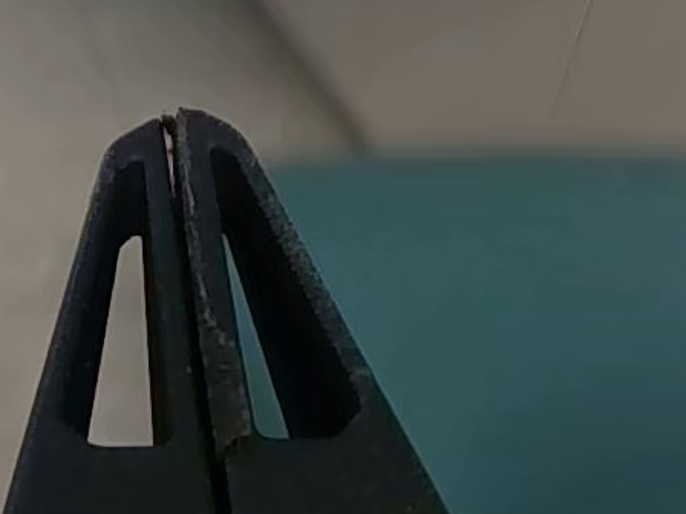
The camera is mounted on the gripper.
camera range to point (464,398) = 14.9 in.
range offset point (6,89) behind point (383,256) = 53.9 in.
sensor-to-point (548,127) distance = 50.4 in.
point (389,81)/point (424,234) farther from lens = Point (389,81).
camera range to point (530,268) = 18.3 in.
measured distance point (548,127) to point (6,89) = 41.5 in.
